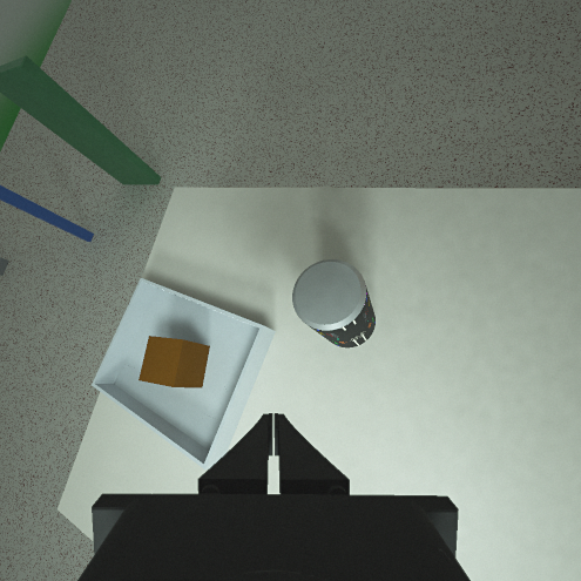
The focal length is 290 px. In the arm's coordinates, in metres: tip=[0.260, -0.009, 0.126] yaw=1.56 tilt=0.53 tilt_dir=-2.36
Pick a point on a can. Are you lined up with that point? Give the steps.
Can: at (335, 303)
Spot straight below the gripper: (346, 405)
Offset right in the image ≈ 0.015 m (measured parallel to the ground, though from here the point appears left of the landing spot)
Offset up in the image ≈ 0.089 m
Image right, in the arm's axes = (cos(yaw), sin(yaw)) = (cos(1.56), sin(1.56)) = (0.011, 1.000)
Image up, in the arm's axes = (-sin(yaw), cos(yaw)) = (-1.000, 0.011)
Move = offset right × image right + offset up × image up = 0.015 × (0.011, 1.000) + 0.089 × (-1.000, 0.011) = (-0.089, 0.016) m
Target = tip + move = (0.260, -0.009) + (-0.089, 0.016) = (0.171, 0.007) m
Distance to move = √((-0.089)² + 0.016²) = 0.090 m
Lined up (within 0.02 m)? 0.090 ≥ 0.02, so no
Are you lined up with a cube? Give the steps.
Cube: at (174, 363)
Spot straight below the gripper: (346, 405)
Offset right in the image ≈ -0.204 m
Offset up in the image ≈ 0.051 m
Image right, in the arm's axes = (cos(yaw), sin(yaw)) = (cos(1.56), sin(1.56)) = (0.011, 1.000)
Image up, in the arm's axes = (-sin(yaw), cos(yaw)) = (-1.000, 0.011)
Move = offset right × image right + offset up × image up = -0.204 × (0.011, 1.000) + 0.051 × (-1.000, 0.011) = (-0.053, -0.203) m
Target = tip + move = (0.260, -0.009) + (-0.053, -0.203) = (0.207, -0.212) m
Distance to move = √((-0.053)² + (-0.203)²) = 0.210 m
Lined up (within 0.02 m)? 0.210 ≥ 0.02, so no
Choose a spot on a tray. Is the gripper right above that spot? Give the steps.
Tray: at (184, 406)
Spot straight below the gripper: (346, 405)
Offset right in the image ≈ -0.230 m
Offset up in the image ≈ -0.006 m
Image right, in the arm's axes = (cos(yaw), sin(yaw)) = (cos(1.56), sin(1.56)) = (0.011, 1.000)
Image up, in the arm's axes = (-sin(yaw), cos(yaw)) = (-1.000, 0.011)
Move = offset right × image right + offset up × image up = -0.230 × (0.011, 1.000) + (-0.006) × (-1.000, 0.011) = (0.003, -0.230) m
Target = tip + move = (0.260, -0.009) + (0.003, -0.230) = (0.263, -0.239) m
Distance to move = √(0.003² + (-0.230)²) = 0.230 m
Lined up (within 0.02 m)? 0.230 ≥ 0.02, so no
